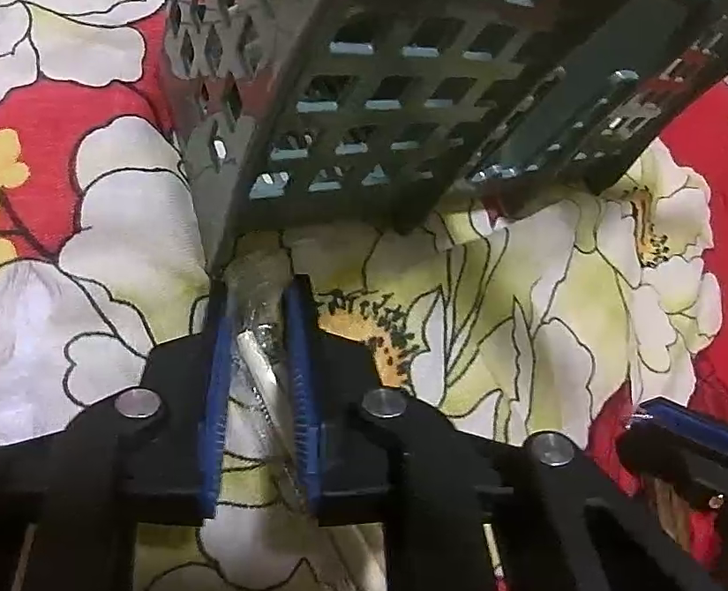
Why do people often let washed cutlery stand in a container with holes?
The holes let water drain and air flow through so the cutlery dries faster.

What's the camera's distance to the spot at (184, 470)? In cm, please.
7.0 centimeters

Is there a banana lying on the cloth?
No, there's no banana in view.

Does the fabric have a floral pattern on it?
Yes, it has large flowers.

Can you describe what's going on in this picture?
A black gripper with blue-lined jaws is closing around a thin, shiny, see-through item over a red cloth printed with big pale flowers. A dark plastic holder with rows of openings stands just beyond it, and part of another gripper shows at the right edge.

